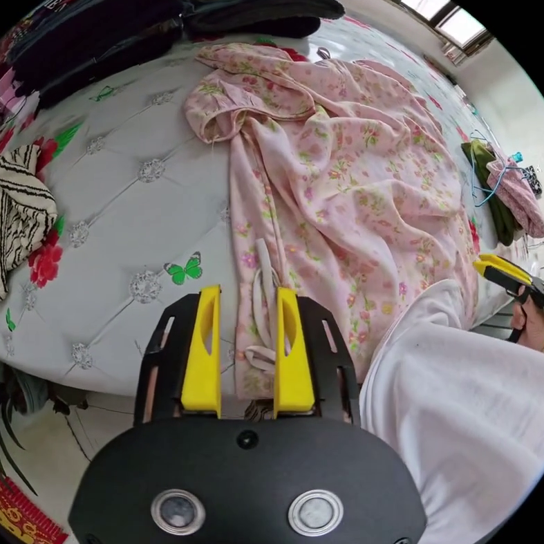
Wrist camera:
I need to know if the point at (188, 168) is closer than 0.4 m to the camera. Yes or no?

Yes.

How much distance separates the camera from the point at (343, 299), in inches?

7.9 in.

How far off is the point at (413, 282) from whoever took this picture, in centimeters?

23.4 cm.

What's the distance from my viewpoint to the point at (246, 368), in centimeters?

18.4 cm.

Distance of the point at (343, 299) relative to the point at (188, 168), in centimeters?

24.0 cm.

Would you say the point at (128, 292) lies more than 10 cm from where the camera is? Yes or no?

Yes.

